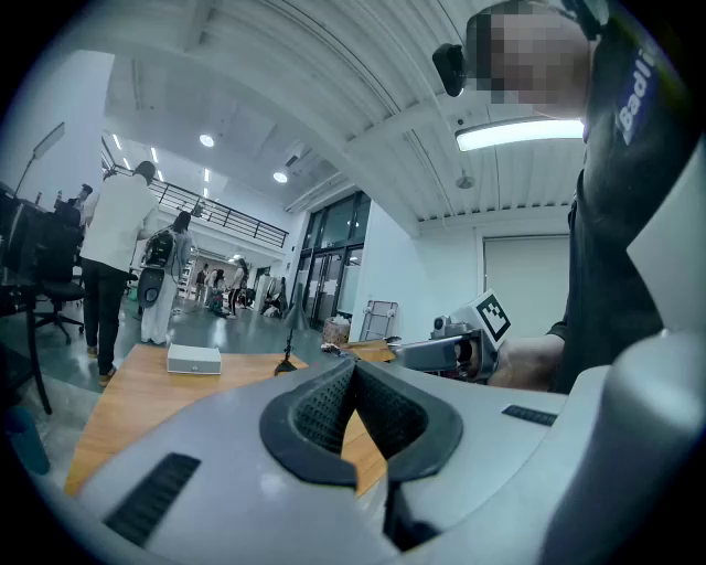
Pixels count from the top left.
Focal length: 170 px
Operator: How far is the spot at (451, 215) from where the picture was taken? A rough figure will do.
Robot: 259 centimeters
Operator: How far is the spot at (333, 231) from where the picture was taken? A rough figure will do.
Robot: 503 centimeters
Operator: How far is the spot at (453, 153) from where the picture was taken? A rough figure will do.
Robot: 144 centimeters
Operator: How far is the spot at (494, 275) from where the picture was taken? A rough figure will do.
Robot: 220 centimeters
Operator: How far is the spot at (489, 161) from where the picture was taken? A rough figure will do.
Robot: 136 centimeters
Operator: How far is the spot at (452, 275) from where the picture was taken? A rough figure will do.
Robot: 256 centimeters
